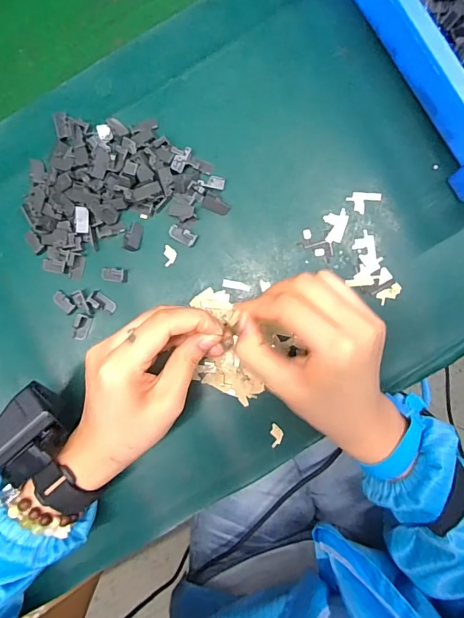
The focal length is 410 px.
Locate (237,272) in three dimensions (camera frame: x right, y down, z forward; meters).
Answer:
(0.004, -0.030, 0.334)

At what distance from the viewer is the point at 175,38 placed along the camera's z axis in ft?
1.099

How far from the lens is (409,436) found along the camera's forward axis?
0.315 metres

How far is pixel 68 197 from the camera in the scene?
0.327 meters

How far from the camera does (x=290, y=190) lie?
0.335 m

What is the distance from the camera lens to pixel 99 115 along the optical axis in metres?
0.332

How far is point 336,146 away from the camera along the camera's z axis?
332 mm

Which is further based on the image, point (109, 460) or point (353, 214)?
point (353, 214)

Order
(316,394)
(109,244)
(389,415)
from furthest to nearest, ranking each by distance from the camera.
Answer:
1. (109,244)
2. (389,415)
3. (316,394)

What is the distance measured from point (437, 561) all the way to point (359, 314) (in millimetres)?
216

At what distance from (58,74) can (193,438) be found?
0.325 metres

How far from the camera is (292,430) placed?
1.086 feet

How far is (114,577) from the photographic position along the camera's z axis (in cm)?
106.4

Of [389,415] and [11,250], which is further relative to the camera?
[11,250]

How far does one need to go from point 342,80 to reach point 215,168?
12.7 centimetres

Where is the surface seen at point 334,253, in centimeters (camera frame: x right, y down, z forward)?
(8.3, -4.5, 33.2)

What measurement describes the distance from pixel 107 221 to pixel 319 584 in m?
0.322

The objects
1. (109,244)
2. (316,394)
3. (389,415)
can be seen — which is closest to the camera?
(316,394)

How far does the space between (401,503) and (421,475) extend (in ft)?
0.079

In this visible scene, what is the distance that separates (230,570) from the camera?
0.451 meters

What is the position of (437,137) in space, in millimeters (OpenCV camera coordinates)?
(165, -138, 325)

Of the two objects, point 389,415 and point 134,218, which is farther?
point 134,218

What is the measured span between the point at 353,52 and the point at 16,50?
0.287 m
